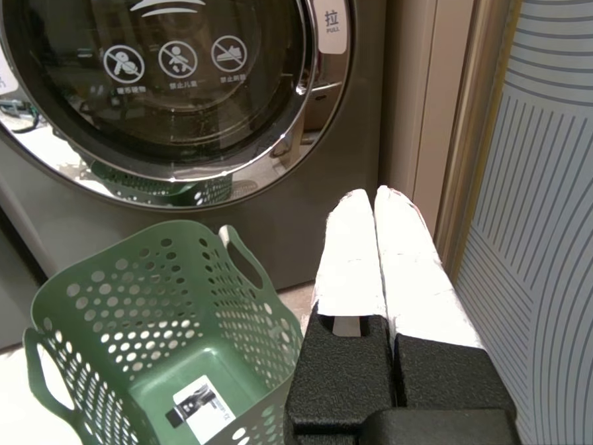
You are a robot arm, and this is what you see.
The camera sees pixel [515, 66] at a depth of 35.7 cm.
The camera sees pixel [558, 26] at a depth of 30.1 cm.
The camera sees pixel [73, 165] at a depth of 68.2 cm.
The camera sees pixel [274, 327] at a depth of 64.4 cm.
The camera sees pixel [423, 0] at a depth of 63.6 cm.
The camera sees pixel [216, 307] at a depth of 83.2 cm.
